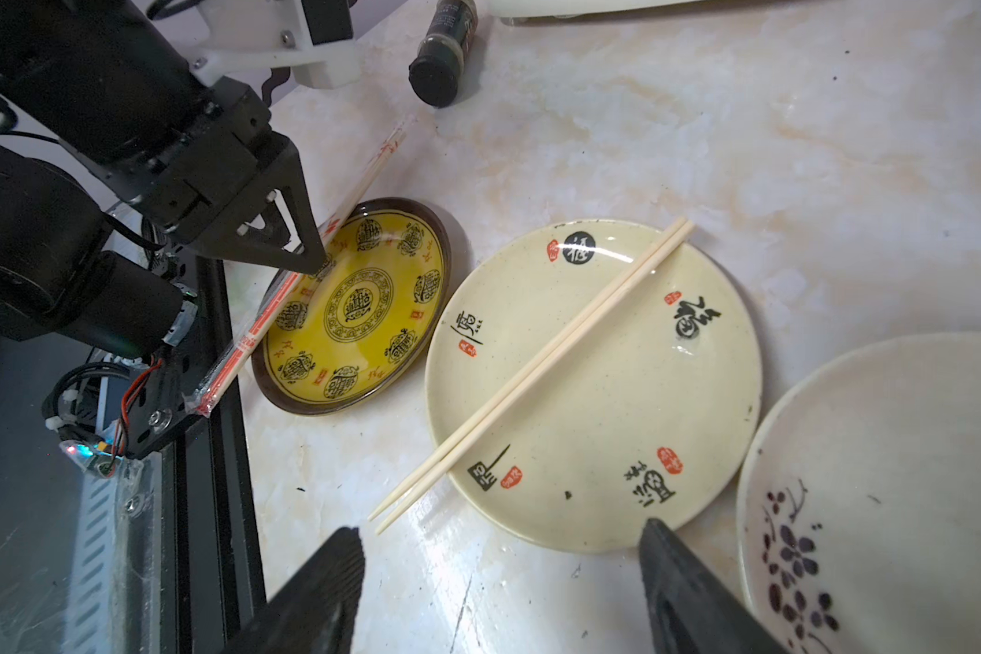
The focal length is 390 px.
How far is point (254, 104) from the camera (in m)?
0.163
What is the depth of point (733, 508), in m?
0.151
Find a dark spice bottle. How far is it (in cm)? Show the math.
Location: (437, 65)
Edges: (422, 40), (466, 53)
Size in pixels = √((466 - 422)² + (53 - 40)²) = 46 px
True size ≈ 3.8 cm
Depth = focal length · true size / size in pixels = 390 · 3.8 / 46 = 32.2 cm
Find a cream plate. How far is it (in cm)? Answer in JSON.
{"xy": [622, 443], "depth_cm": 17.2}
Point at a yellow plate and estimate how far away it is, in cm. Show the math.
Location: (348, 332)
Edges: (288, 410), (436, 217)
Size in pixels = √((436 - 288)² + (410 - 217)²) = 243 px
True size ≈ 14.6 cm
Depth = focal length · true size / size in pixels = 390 · 14.6 / 243 = 23.4 cm
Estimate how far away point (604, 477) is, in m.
0.168
